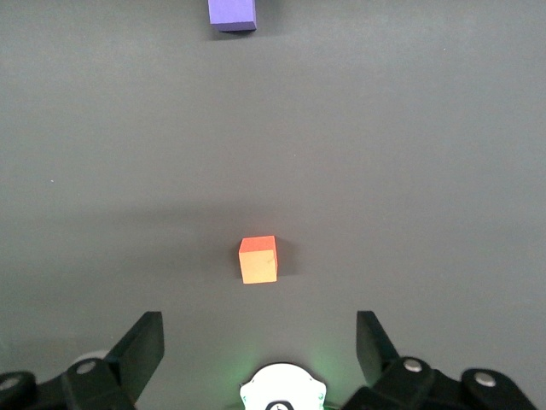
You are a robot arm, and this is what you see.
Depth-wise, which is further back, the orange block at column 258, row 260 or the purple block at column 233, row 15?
The orange block.
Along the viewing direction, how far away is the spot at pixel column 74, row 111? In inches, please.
~21.8 inches.
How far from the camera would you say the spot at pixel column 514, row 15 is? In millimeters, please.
~495 millimeters.
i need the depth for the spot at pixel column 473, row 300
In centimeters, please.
~65.0 centimeters.
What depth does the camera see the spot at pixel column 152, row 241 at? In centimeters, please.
~62.7 centimeters.
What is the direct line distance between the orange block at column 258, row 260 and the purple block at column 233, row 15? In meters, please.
~0.374 meters.
